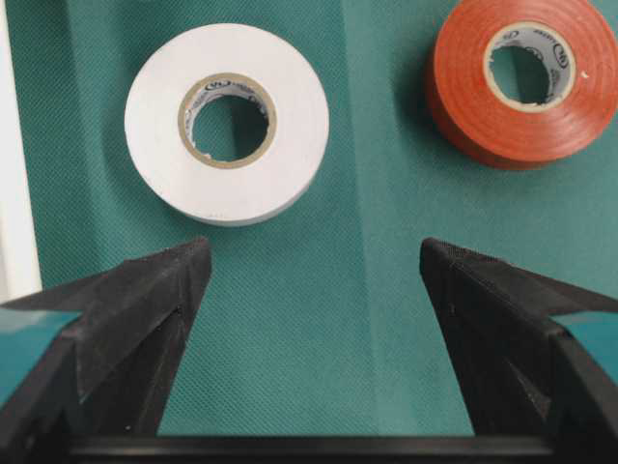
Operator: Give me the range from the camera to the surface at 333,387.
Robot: 9.3 in
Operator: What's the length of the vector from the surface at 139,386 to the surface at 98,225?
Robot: 4.8 in
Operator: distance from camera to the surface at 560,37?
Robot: 9.3 in
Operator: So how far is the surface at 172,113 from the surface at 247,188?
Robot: 1.6 in
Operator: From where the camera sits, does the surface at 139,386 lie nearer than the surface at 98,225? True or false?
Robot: true
